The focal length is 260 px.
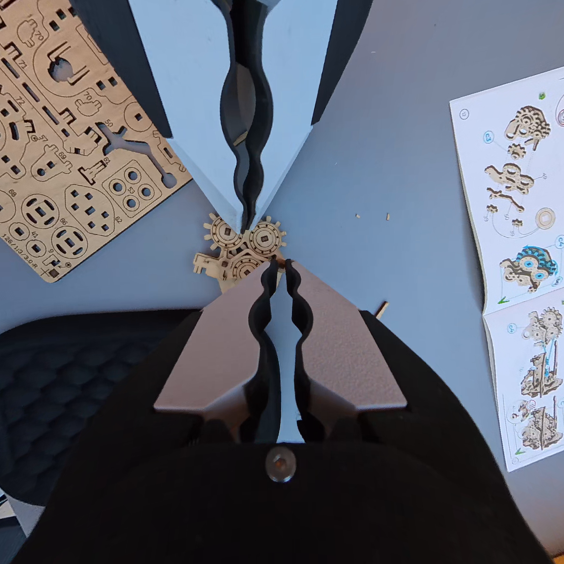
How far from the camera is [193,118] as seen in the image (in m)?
0.092

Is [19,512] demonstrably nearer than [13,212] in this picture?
No

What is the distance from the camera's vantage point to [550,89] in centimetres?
17.2

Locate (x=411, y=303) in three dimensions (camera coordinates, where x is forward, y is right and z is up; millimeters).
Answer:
(189, 96, -16)

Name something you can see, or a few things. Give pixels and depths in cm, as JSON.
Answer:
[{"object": "instruction booklet", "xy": [526, 243], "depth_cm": 18.4}]

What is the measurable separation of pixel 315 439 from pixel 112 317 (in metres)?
0.168

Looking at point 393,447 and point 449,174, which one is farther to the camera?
point 449,174

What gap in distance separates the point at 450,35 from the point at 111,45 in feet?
0.641

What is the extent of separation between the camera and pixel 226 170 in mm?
110

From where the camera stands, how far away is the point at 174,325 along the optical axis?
0.155 m

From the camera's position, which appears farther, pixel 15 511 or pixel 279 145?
pixel 15 511

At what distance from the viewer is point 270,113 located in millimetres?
102

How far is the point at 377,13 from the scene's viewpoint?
15.4 cm

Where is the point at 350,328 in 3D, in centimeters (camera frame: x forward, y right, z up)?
(8.7, 2.3, -1.6)

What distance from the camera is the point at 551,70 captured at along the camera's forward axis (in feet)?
0.558

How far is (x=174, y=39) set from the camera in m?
0.075

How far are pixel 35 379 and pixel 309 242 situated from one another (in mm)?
182

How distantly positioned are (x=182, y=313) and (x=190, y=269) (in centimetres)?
2.8
